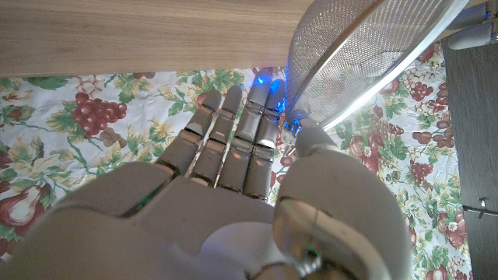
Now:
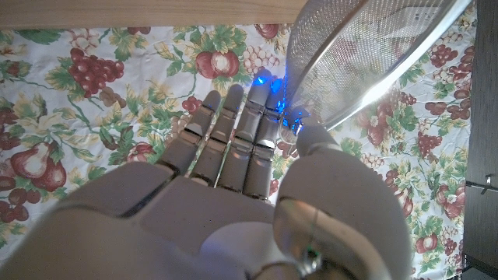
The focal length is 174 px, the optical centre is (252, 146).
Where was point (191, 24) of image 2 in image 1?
[193, 69]
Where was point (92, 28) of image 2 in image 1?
[100, 74]
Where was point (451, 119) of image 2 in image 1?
[438, 147]
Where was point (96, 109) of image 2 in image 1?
[95, 149]
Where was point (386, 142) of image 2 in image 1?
[381, 172]
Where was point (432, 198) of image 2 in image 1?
[433, 227]
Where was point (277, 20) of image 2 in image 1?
[271, 64]
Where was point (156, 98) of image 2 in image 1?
[156, 137]
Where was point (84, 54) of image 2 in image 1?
[89, 98]
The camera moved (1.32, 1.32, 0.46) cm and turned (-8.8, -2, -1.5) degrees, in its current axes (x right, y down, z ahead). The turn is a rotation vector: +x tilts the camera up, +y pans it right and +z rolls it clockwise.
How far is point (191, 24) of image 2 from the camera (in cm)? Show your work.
Match in image 1: (193, 69)
Lens distortion: small, but non-square pixels can throw off triangulation
Estimated depth ≈ 37.1 cm
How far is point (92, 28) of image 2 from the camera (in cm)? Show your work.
Match in image 1: (100, 74)
Lens distortion: small, but non-square pixels can throw off triangulation
Estimated depth ≈ 33.7 cm
